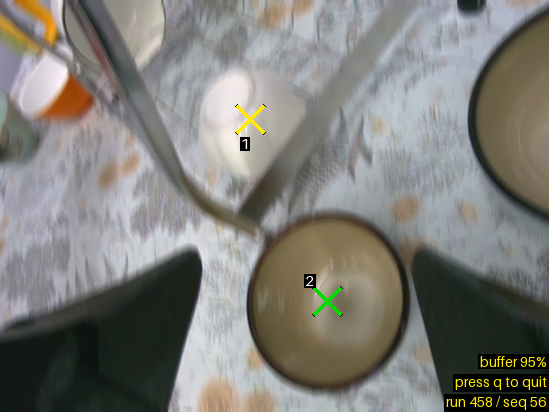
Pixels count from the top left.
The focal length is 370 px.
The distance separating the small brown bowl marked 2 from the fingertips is 14.8cm.
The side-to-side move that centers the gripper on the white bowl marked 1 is 4.3cm left.
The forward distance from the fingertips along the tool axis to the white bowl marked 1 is 14.9cm.
